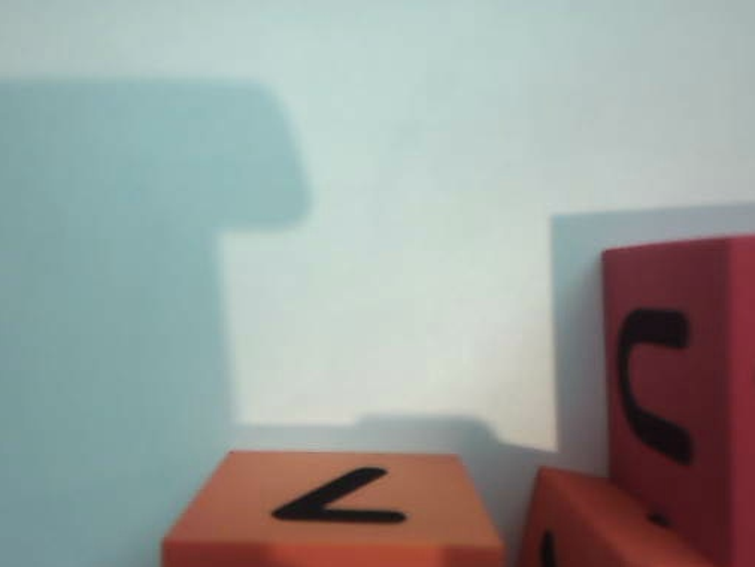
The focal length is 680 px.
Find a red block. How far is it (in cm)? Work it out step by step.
Pixel: (718, 327)
Endpoints: (717, 239), (717, 561)
Span in pixels = 561 − 239 = 322 px
Real span ≈ 4.8 cm
Depth = focal length × real span ÷ span in pixels = 680 × 4.8 ÷ 322 = 10.1 cm
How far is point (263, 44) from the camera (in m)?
0.140
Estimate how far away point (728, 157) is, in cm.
14.3
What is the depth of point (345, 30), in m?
0.140
